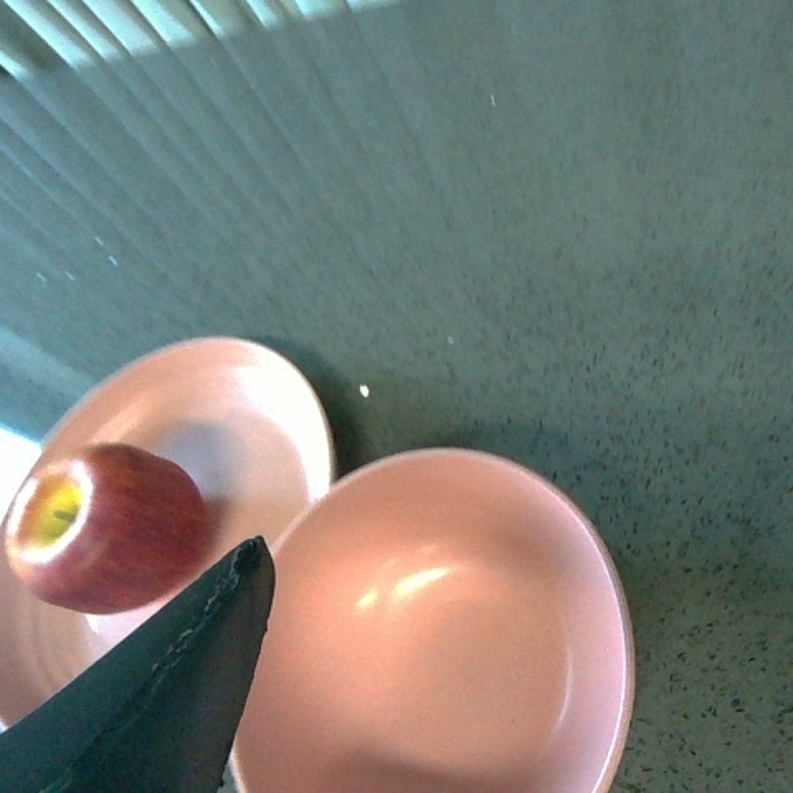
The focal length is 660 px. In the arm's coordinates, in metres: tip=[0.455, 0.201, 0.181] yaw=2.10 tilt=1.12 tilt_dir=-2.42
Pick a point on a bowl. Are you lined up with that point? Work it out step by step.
Bowl: pixel (605, 579)
Going straight down, the gripper lands at: (626, 668)
Offset right in the picture ≈ -0.003 m
Offset up in the picture ≈ 0.025 m
Picture right, in the arm's axes = (cos(yaw), sin(yaw)) = (cos(2.10), sin(2.10)) = (-0.505, 0.863)
Picture up, in the arm's axes = (-sin(yaw), cos(yaw)) = (-0.863, -0.505)
Move = offset right × picture right + offset up × picture up = -0.003 × (-0.505, 0.863) + 0.025 × (-0.863, -0.505) = (-0.020, -0.015) m
Target = tip + move = (0.455, 0.201) + (-0.020, -0.015) = (0.435, 0.186) m
Distance to move = √((-0.020)² + (-0.015)²) = 0.025 m
Lined up (within 0.02 m)? 0.025 ≥ 0.02, so no
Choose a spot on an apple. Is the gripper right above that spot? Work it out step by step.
Apple: pixel (109, 529)
Going straight down, the gripper lands at: (626, 668)
Offset right in the picture ≈ -0.198 m
Offset up in the picture ≈ 0.061 m
Picture right, in the arm's axes = (cos(yaw), sin(yaw)) = (cos(2.10), sin(2.10)) = (-0.505, 0.863)
Picture up, in the arm's axes = (-sin(yaw), cos(yaw)) = (-0.863, -0.505)
Move = offset right × picture right + offset up × picture up = -0.198 × (-0.505, 0.863) + 0.061 × (-0.863, -0.505) = (0.047, -0.202) m
Target = tip + move = (0.455, 0.201) + (0.047, -0.202) = (0.502, -0.001) m
Distance to move = √(0.047² + (-0.202)²) = 0.207 m
Lined up (within 0.02 m)? 0.207 ≥ 0.02, so no
